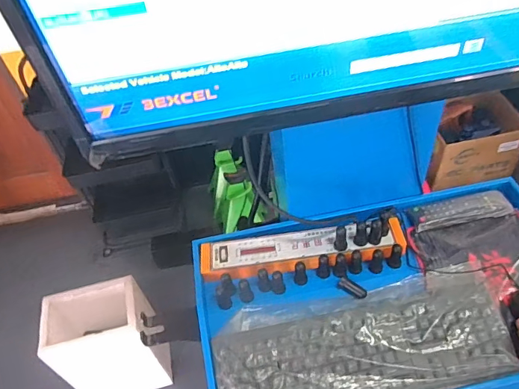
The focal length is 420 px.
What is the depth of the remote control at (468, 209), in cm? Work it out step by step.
Opposite edges: (412, 221), (510, 203)
Actual size parallel to the image plane ≈ 17.9 cm
Size in the image = √((510 − 412)² + (221 − 203)²) = 100 px
Distance = focal length × actual size ÷ size in the image = 420 × 17.9 ÷ 100 = 75.2 cm
